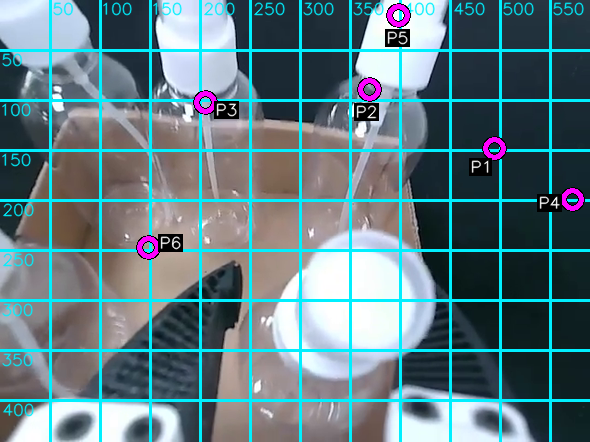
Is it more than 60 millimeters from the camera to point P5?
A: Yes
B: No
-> A
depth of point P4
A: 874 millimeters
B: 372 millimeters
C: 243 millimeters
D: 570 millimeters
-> C
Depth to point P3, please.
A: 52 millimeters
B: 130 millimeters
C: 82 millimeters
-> B
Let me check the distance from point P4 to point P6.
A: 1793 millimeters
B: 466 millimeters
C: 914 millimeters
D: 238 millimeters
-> D
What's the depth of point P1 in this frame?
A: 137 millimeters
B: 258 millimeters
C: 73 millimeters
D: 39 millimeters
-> B
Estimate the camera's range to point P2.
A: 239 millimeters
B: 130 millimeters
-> B
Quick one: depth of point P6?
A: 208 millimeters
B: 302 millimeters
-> A
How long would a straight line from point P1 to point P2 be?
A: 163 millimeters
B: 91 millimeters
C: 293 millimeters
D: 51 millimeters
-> A
